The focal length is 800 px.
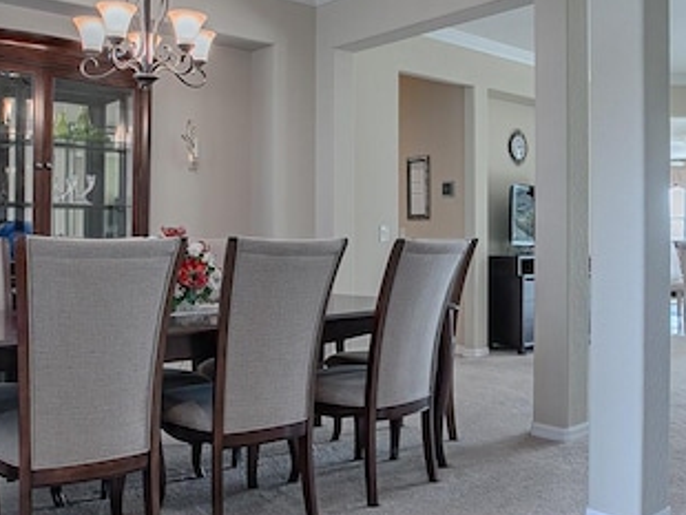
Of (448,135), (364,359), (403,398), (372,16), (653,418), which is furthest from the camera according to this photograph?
(448,135)

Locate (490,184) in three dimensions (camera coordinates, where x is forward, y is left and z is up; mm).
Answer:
(7397, -1389, 682)

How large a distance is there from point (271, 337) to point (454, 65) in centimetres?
441

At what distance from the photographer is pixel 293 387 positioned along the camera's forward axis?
2.78 metres

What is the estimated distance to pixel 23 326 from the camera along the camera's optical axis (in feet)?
7.14

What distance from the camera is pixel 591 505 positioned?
273 centimetres

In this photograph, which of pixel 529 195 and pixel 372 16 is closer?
pixel 372 16

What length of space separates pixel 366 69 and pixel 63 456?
164 inches

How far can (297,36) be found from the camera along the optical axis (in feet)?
17.8

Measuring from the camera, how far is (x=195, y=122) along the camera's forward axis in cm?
523

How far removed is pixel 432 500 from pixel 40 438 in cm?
149

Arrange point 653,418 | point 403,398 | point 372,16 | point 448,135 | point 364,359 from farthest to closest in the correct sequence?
1. point 448,135
2. point 372,16
3. point 364,359
4. point 403,398
5. point 653,418

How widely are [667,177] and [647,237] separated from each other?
0.27m

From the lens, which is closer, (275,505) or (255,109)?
(275,505)

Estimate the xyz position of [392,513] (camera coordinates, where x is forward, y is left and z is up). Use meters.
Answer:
(2.90, -0.19, -0.94)

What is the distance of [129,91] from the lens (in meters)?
4.56

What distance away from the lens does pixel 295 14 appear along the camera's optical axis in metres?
5.40

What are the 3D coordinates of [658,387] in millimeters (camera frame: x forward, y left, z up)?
(2602, -1059, -438)

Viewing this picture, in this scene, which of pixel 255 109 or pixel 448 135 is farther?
pixel 448 135

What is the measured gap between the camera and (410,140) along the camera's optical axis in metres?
7.35

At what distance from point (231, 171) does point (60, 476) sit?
10.9ft

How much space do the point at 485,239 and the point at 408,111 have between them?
1.39m

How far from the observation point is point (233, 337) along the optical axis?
260cm
